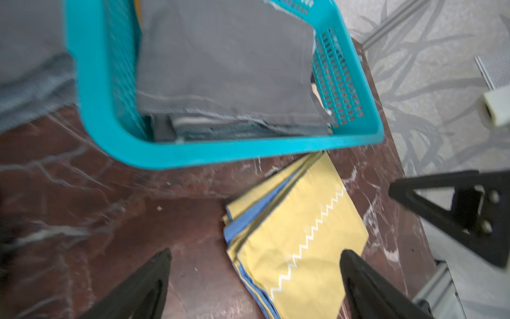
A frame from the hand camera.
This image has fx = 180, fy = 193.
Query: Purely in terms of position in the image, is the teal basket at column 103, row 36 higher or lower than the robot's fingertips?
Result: higher
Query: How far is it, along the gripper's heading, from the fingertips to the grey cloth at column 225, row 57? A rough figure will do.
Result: 8 in
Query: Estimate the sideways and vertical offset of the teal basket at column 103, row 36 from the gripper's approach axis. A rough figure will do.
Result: 3 in left and 4 in up
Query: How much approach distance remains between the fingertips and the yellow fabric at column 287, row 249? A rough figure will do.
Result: 4 in
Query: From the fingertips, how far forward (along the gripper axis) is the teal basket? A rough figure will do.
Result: 2 in
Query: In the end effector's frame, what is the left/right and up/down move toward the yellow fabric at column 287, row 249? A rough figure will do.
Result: 2 in right and 5 in down
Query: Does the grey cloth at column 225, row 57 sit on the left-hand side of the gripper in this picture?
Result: yep
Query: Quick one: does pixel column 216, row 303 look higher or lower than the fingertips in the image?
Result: lower
